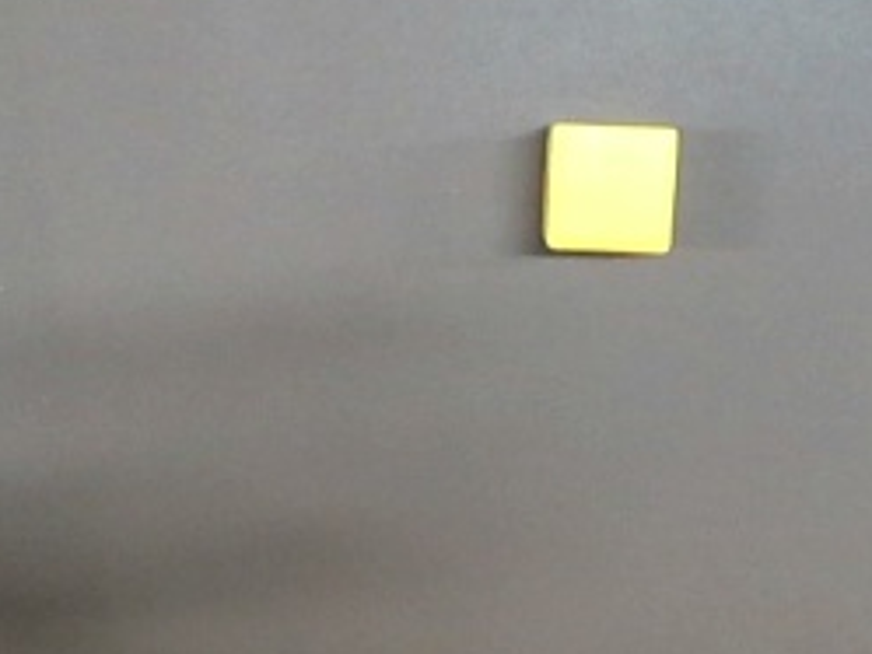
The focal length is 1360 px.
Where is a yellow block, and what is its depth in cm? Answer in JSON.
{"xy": [614, 173], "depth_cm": 54.6}
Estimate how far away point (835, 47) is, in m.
0.569
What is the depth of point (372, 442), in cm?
61.7
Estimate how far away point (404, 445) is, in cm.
61.6
